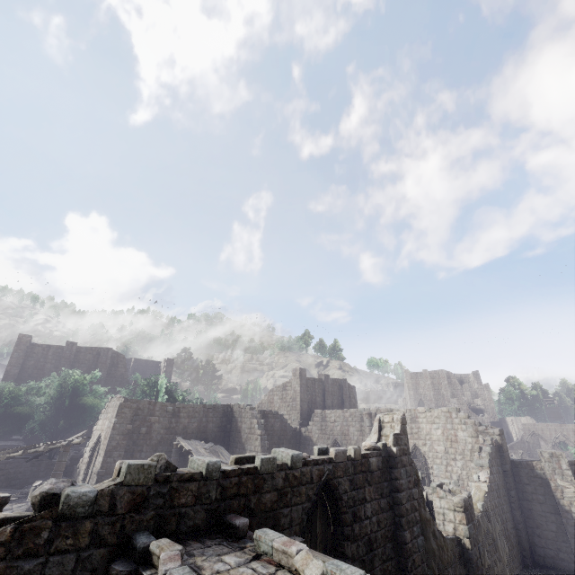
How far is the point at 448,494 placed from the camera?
44.8 ft

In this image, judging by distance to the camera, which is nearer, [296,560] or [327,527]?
[296,560]

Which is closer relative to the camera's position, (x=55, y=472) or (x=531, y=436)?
(x=55, y=472)

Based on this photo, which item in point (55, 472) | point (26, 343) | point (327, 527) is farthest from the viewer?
point (26, 343)

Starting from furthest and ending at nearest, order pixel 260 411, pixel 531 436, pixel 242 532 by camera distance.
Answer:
pixel 531 436
pixel 260 411
pixel 242 532

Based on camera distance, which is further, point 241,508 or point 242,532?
point 241,508

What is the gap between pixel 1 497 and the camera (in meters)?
5.86

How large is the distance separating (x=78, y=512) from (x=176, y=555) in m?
1.77

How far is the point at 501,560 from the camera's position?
15.1 meters

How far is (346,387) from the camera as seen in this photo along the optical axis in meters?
42.2

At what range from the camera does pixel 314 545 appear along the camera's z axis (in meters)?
7.84

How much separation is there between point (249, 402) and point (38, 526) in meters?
80.6

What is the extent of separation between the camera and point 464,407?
2682 inches

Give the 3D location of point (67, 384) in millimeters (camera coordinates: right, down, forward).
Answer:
(-23853, 10488, 31219)

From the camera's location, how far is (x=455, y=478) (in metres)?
21.6

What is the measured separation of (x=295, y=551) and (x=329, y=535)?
5.05 meters

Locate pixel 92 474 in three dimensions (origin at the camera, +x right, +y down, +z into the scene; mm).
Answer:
(-13722, 13215, 20281)

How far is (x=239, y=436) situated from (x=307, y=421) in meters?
11.7

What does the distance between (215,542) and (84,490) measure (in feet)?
8.24

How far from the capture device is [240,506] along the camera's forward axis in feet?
20.8

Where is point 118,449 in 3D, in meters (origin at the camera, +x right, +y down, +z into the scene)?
(-12.29, 11.77, 20.86)

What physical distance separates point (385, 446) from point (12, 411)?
34861 mm

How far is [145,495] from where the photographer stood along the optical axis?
5215mm
